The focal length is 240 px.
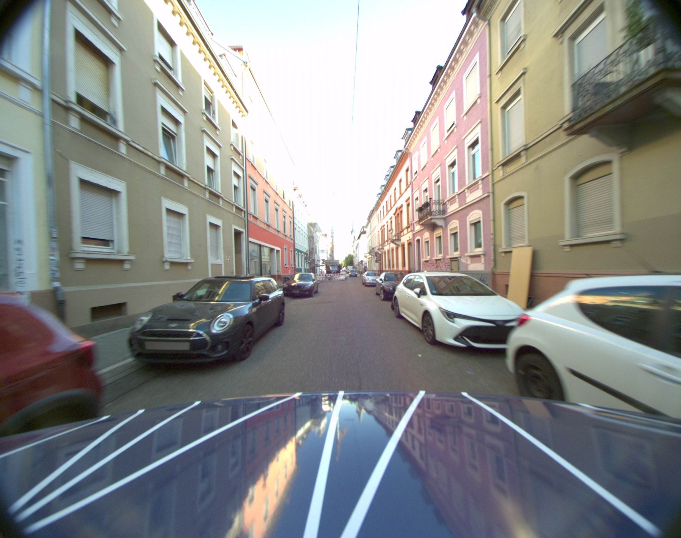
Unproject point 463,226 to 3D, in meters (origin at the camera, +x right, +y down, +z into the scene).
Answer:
(6.06, -2.22, 11.90)

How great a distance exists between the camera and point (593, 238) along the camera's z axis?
590 cm

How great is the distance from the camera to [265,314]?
537 centimetres

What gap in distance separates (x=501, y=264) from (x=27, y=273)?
12885 mm

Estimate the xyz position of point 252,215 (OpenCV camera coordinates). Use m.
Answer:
(-5.72, -3.62, 15.26)

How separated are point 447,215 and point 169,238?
43.8ft

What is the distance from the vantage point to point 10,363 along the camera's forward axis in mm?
1507

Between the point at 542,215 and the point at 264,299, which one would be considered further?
the point at 542,215

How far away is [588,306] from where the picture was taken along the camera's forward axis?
82.9 inches

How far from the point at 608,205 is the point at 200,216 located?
12834mm

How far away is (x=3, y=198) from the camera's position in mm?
4334

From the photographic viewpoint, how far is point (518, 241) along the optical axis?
8.48m

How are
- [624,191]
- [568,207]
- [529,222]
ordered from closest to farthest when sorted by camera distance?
[624,191], [568,207], [529,222]

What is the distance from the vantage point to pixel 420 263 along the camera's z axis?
19966mm

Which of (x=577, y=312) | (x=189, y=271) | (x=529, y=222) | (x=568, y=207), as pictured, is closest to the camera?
(x=577, y=312)

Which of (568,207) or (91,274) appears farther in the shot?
(568,207)

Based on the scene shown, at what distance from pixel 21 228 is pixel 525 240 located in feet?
41.6

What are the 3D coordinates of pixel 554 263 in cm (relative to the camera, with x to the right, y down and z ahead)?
(610, -24, 686)

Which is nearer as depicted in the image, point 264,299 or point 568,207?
point 264,299

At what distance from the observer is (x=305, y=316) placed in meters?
8.87

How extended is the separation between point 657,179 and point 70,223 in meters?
11.9

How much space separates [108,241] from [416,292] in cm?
806

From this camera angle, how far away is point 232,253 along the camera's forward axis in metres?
12.6
